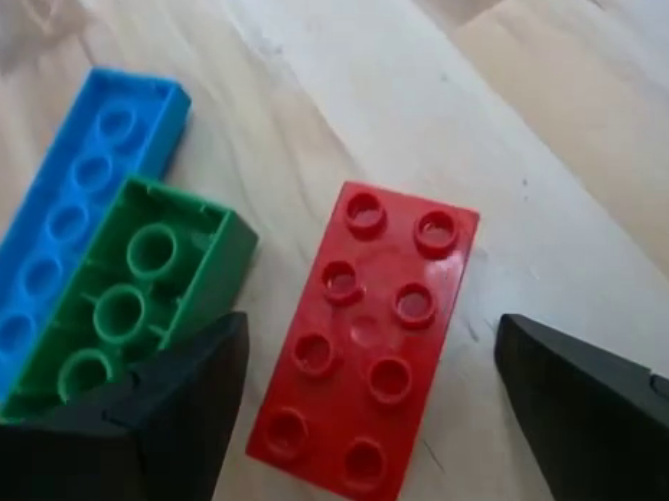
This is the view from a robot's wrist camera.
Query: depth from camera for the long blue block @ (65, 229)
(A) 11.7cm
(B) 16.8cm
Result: (A)
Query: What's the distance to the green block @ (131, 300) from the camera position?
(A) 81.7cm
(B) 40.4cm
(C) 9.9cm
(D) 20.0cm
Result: (C)
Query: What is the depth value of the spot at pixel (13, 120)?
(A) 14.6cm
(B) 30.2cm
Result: (A)
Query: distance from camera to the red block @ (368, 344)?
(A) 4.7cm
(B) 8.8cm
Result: (B)
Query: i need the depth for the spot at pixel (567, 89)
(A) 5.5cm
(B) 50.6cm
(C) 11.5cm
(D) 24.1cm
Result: (C)
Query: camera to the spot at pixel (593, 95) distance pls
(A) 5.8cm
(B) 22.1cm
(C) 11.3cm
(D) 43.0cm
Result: (C)
